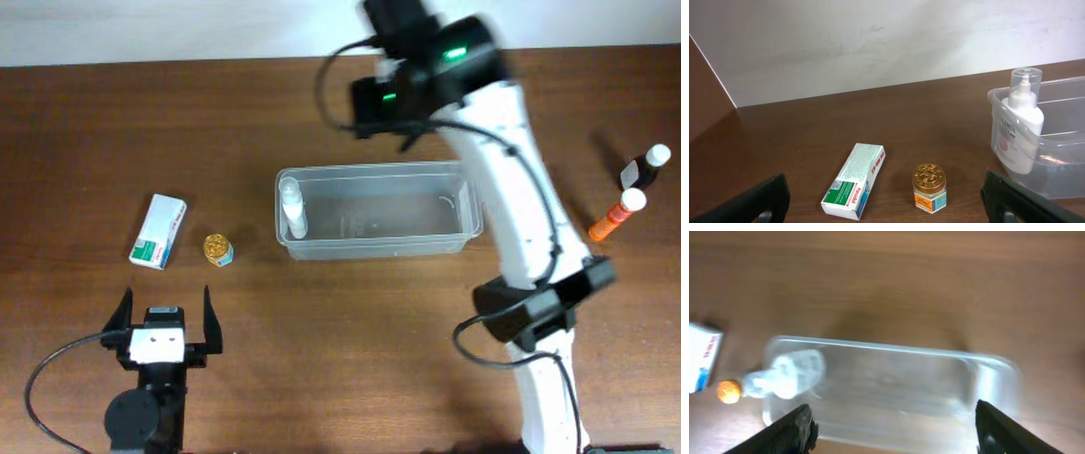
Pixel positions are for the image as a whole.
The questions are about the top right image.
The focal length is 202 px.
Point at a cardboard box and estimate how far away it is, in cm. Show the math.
Pixel: (854, 181)
Edge pixels: (839, 173), (872, 187)
Size in the image = sqrt((872 - 839)^2 + (187 - 173)^2) = 36 px
Real size: about 5.2 cm
Distance from the camera = focal length * real size / size in the image = 202 * 5.2 / 36 = 29.2 cm
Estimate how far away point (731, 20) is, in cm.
54.5
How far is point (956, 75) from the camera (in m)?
0.608
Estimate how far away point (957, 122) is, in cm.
40.8
